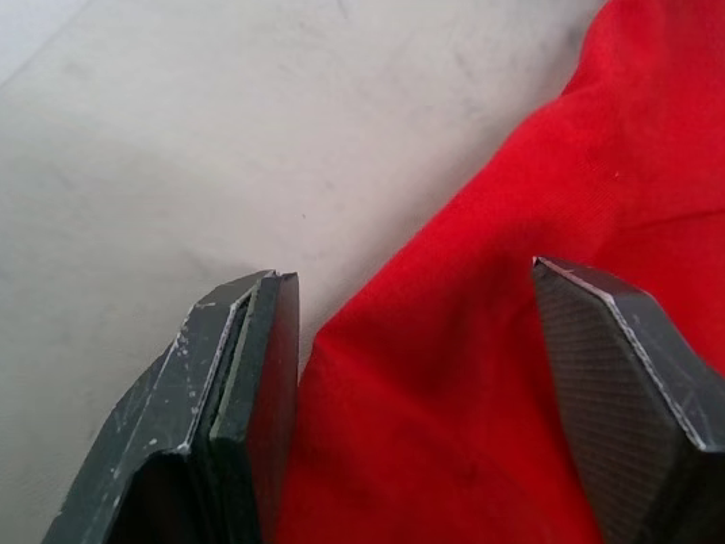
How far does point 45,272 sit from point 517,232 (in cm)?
8.6

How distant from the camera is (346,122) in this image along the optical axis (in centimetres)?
12.2

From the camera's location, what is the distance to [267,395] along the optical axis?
0.067m

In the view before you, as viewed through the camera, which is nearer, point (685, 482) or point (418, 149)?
point (685, 482)

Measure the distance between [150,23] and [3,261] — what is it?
2.45 inches

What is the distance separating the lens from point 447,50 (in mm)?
135

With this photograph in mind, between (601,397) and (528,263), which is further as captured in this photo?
(528,263)

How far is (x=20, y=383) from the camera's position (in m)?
0.088

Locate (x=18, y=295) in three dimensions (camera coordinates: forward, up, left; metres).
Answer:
(0.093, -0.004, 0.061)

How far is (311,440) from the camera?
0.082 m

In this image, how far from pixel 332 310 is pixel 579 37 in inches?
4.16

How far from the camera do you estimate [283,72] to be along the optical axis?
0.122 m

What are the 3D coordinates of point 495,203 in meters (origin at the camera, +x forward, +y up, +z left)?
(0.100, 0.013, -0.025)

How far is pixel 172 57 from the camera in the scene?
117mm

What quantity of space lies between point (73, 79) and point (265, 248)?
55 millimetres

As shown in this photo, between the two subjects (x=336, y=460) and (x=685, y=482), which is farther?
(x=336, y=460)

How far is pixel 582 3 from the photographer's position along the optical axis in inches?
5.88

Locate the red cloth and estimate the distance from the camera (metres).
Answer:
(468, 379), 0.094 metres
